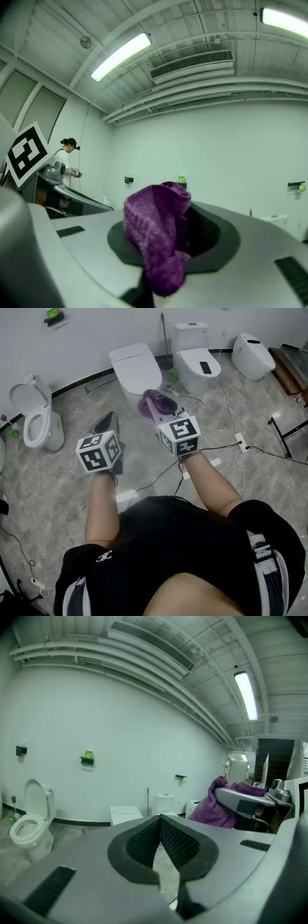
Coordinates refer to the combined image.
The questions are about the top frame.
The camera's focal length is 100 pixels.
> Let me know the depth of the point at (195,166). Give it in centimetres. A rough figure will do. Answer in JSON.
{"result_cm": 143}
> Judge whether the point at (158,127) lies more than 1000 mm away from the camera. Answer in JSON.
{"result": true}
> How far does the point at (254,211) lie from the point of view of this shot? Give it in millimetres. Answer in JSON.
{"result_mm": 778}
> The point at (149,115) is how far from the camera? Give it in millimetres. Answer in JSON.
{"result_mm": 2188}
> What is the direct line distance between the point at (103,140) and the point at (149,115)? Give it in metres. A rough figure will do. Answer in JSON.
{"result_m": 1.53}
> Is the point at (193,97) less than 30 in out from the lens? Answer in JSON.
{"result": false}
